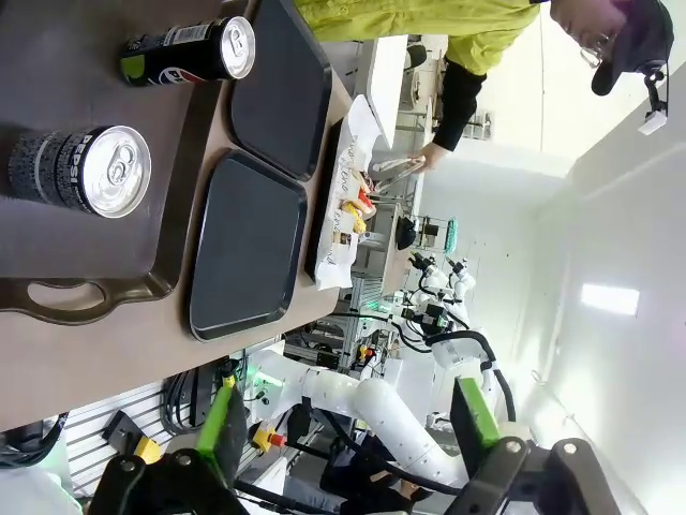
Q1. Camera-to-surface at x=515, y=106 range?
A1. 4.19m

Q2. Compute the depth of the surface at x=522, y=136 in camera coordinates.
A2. 4.22m

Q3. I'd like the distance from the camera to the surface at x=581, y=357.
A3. 3.24m

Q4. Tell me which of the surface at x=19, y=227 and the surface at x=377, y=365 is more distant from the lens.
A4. the surface at x=377, y=365

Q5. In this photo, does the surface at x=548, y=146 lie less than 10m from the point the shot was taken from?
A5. yes

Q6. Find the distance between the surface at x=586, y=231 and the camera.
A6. 3.51m

